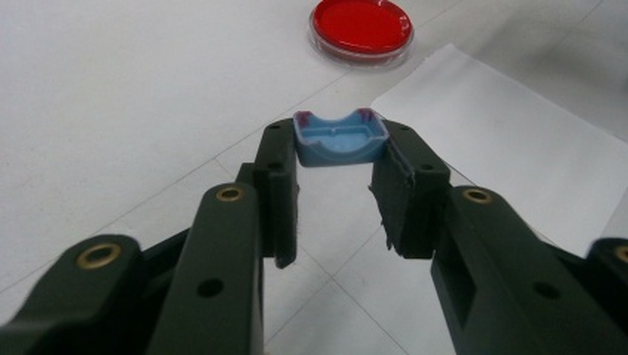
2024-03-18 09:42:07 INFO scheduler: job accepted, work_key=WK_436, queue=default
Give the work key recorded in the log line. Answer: WK_436
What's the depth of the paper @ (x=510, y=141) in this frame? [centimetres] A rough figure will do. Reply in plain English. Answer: The z-distance from the camera to the paper @ (x=510, y=141) is 20 centimetres.
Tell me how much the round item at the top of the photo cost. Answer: The photo doesn't show what it cost, so I can't tell.
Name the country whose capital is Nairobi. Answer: Nairobi is the capital of Kenya.
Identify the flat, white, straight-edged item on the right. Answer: It looks like a sheet of white paper.
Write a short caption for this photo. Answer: Gripper holding a small blue piece
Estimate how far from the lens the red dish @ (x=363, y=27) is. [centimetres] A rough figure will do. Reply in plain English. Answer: From the lens, the red dish @ (x=363, y=27) is about 24 centimetres away.
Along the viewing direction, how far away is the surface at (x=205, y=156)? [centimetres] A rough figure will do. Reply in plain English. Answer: Measured from the camera, the surface at (x=205, y=156) is 18 centimetres away.
